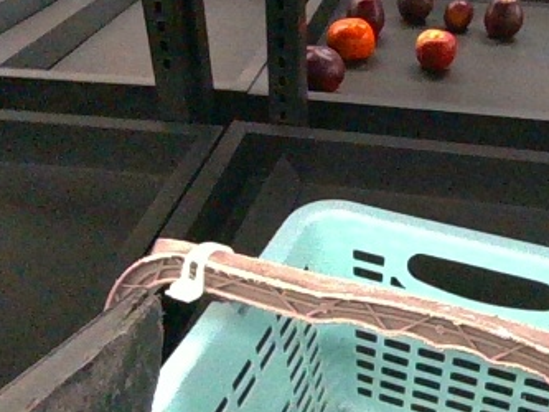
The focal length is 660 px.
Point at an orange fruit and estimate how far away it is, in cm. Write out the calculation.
Location: (351, 37)
Endpoints: (327, 41), (375, 41)
Size in the image = 375 - 327 = 48 px
Physical size ~ 9.1 cm
Distance from the camera = focal length * physical size / size in the image = 660 * 9.1 / 48 = 125.1 cm
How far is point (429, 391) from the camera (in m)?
0.519
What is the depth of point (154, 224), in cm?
68.2
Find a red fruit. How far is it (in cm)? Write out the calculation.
Location: (436, 45)
Endpoints: (436, 30), (436, 71)
Size in the image = 71 - 30 = 41 px
Physical size ~ 7.7 cm
Distance from the camera = focal length * physical size / size in the image = 660 * 7.7 / 41 = 124.0 cm
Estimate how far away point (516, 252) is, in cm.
46.0
